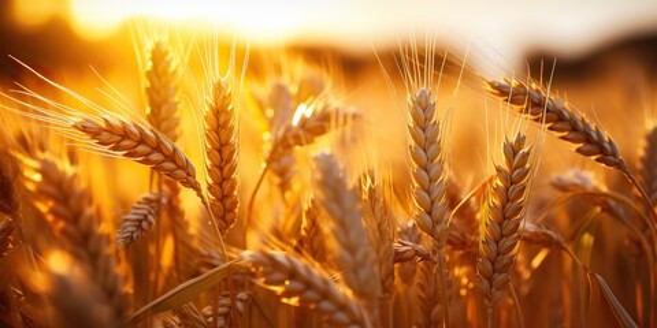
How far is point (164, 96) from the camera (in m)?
0.58
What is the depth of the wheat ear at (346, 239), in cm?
40.7
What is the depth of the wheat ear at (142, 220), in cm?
53.6
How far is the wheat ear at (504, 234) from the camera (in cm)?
48.4
